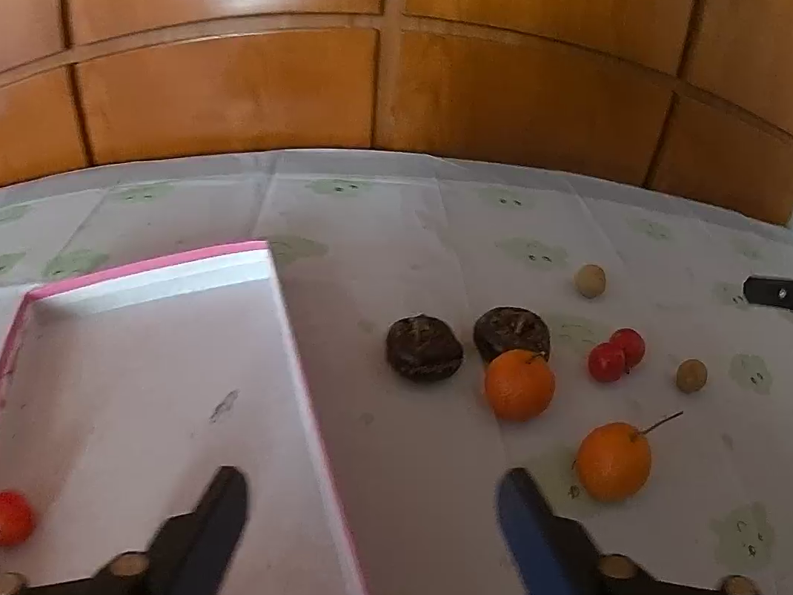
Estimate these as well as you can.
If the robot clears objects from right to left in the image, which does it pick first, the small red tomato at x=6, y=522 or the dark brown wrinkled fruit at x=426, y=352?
the dark brown wrinkled fruit

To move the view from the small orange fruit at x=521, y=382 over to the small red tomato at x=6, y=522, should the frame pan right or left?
left

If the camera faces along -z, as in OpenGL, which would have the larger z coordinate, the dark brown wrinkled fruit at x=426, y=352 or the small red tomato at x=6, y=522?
the small red tomato

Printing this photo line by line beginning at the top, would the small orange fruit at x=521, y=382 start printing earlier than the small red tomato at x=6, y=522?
yes

